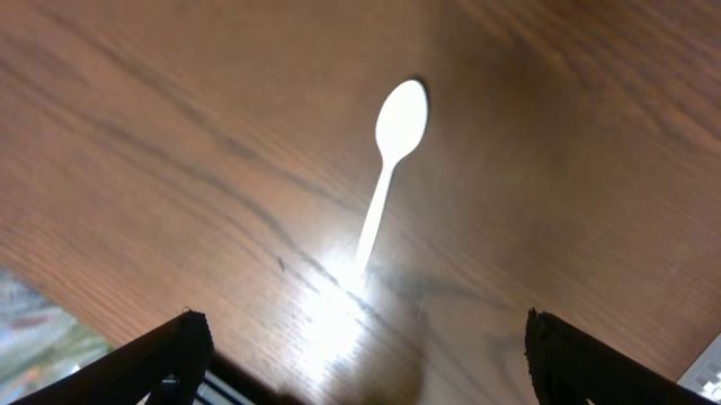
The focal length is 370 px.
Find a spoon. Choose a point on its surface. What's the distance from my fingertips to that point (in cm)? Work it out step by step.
Where the fingertips would meet: pixel (359, 332), depth: about 9.5 cm
Spoon: pixel (403, 110), depth: about 30.1 cm
Forward = object depth - fingertip depth = 30.1 - 9.5 = 20.6 cm
Right of the fingertips: about 3.4 cm
Down from the fingertips: about -11.0 cm
Distance = sqrt(forward^2 + right^2 + down^2) = sqrt(20.6^2 + 3.4^2 + (-11.0)^2) = 23.6 cm
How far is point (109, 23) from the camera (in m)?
0.342
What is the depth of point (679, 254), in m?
0.289
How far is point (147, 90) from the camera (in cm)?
34.3
